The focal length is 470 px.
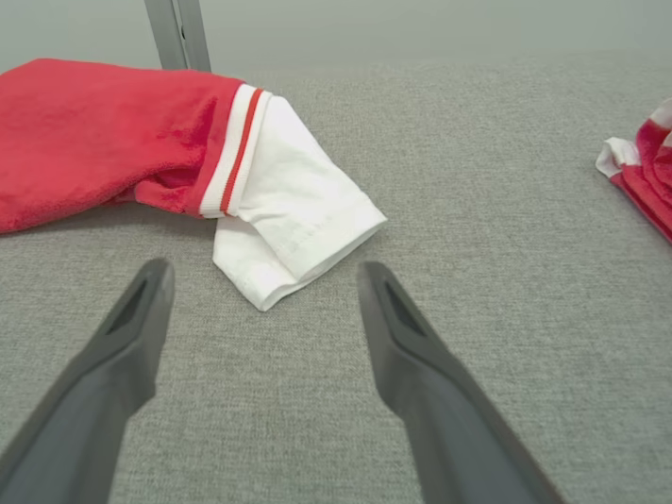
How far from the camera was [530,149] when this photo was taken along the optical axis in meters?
0.279

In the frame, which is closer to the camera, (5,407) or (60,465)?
(60,465)

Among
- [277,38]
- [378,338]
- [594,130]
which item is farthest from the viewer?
[277,38]

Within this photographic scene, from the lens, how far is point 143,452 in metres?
0.151

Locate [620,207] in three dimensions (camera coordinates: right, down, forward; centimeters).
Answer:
(13.2, -2.2, 24.4)

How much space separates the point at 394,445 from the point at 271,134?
0.136 m

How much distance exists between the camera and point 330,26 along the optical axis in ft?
2.163

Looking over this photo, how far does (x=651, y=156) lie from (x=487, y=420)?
235 millimetres

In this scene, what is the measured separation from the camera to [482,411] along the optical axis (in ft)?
0.247

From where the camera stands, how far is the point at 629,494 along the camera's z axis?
0.153 metres

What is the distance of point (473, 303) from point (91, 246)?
0.176 m

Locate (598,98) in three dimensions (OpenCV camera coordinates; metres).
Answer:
(0.170, -0.101, 0.334)

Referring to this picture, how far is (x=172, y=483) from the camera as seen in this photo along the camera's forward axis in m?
0.145

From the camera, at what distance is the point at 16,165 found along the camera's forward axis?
236 millimetres

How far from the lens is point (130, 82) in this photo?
231 mm

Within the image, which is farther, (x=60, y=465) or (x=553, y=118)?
(x=553, y=118)

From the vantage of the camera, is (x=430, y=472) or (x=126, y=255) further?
(x=126, y=255)

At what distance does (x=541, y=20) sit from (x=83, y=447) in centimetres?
76.9

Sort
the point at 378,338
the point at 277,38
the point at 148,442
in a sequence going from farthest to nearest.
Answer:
the point at 277,38 > the point at 148,442 > the point at 378,338

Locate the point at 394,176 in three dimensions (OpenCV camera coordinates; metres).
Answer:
(0.030, -0.040, 0.258)

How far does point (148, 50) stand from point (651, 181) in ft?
2.136

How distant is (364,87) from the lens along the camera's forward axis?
354 mm

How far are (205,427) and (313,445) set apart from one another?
38mm
